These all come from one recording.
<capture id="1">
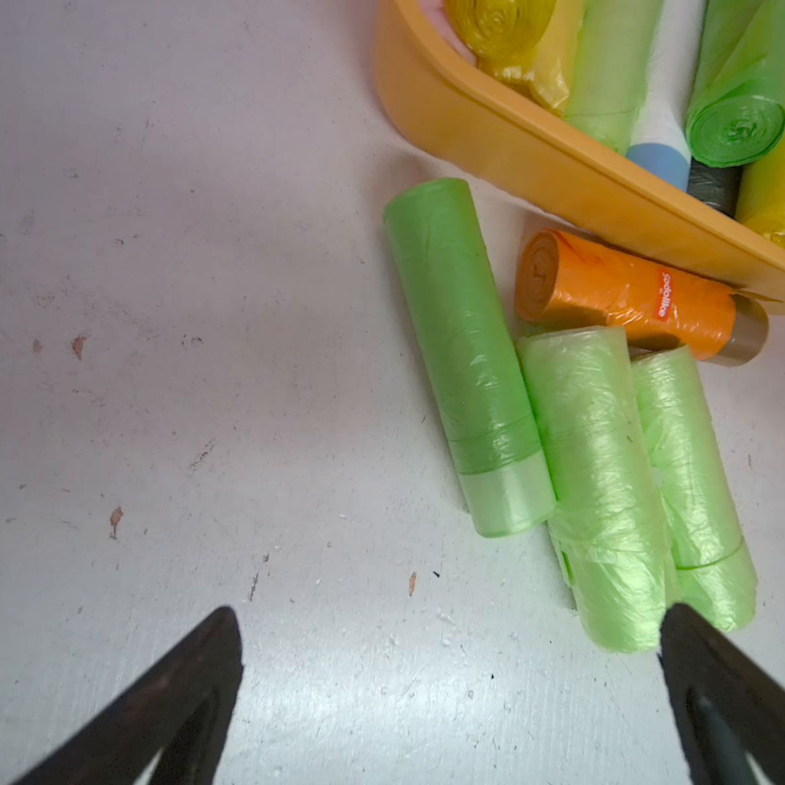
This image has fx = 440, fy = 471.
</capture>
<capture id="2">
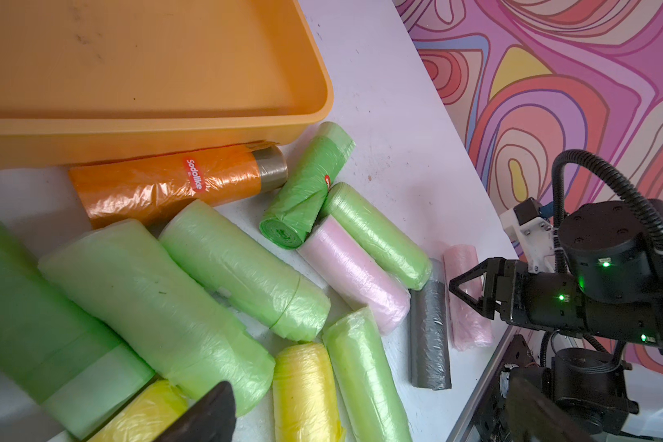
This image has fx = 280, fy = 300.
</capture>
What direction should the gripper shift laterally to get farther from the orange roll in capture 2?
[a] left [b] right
b
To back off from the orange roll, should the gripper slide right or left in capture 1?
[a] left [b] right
a
